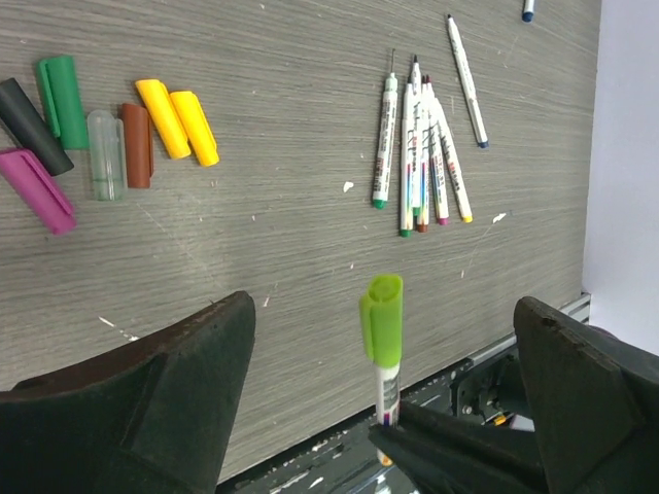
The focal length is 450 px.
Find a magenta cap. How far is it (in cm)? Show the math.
Pixel: (15, 162)
Edge pixels: (22, 198), (49, 175)
Size in pixels = √((49 - 22)² + (198 - 175)²) = 35 px
True size ≈ 1.5 cm
Depth = focal length · true size / size in pixels = 450 · 1.5 / 35 = 19.3 cm
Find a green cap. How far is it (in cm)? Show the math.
Pixel: (382, 298)
Edge pixels: (360, 321), (401, 321)
Size in pixels = 401 - 360 = 41 px
True size ≈ 1.4 cm
Depth = focal length · true size / size in pixels = 450 · 1.4 / 41 = 15.4 cm
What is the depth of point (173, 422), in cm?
9.2
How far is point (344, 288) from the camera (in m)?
0.35
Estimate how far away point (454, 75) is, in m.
0.42
